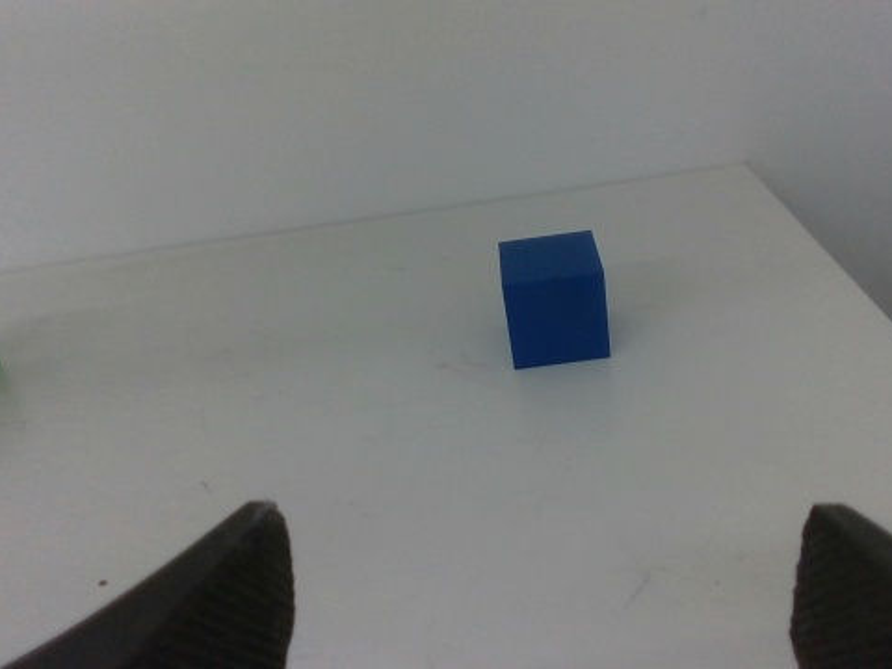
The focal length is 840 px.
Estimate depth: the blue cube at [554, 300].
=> 41.3 cm.
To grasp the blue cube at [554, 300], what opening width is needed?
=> roughly 5.1 cm
